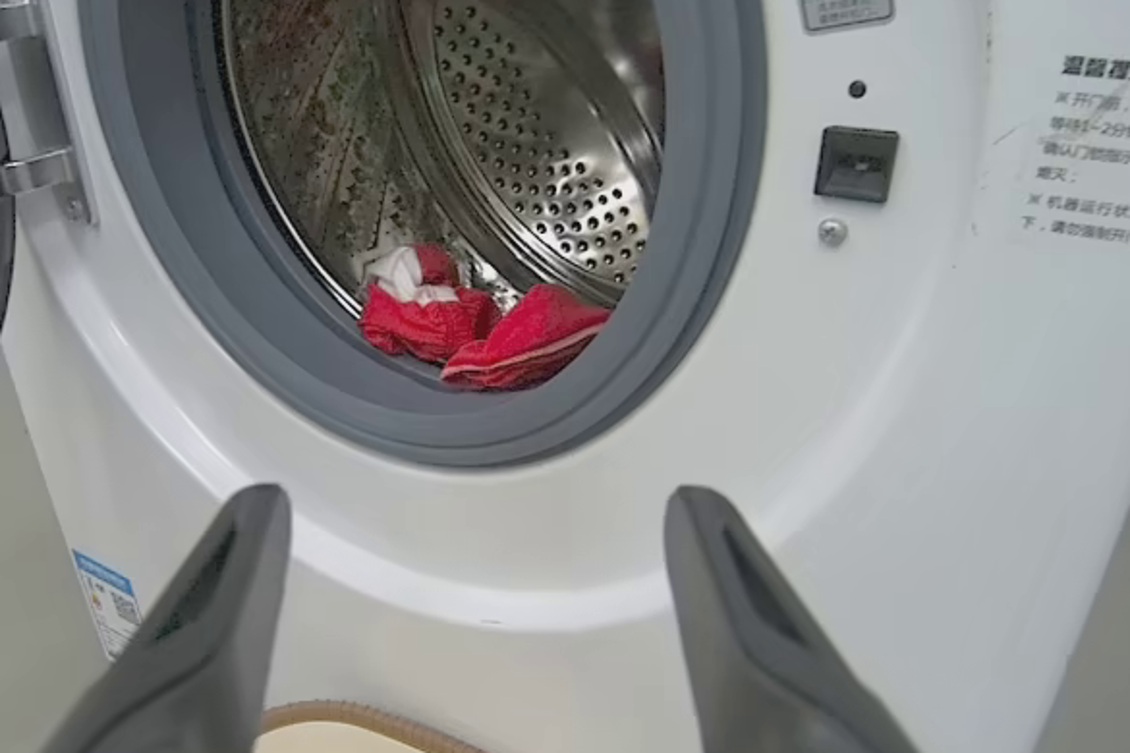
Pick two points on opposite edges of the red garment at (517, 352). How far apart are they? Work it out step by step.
Actual size ≈ 6.9 cm
Endpoints: (474, 387), (579, 302)
Size in the image = √((579 − 474)² + (387 − 302)²) = 135 px
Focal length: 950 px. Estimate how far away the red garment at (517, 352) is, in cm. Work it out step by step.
Depth = focal length × actual size ÷ size in the image = 950 × 6.9 ÷ 135 = 48.6 cm
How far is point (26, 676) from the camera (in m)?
0.737
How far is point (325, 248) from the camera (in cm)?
55.9
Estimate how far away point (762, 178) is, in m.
0.308
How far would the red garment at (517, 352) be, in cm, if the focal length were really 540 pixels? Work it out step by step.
Depth = focal length × actual size ÷ size in the image = 540 × 6.9 ÷ 135 = 27.6 cm
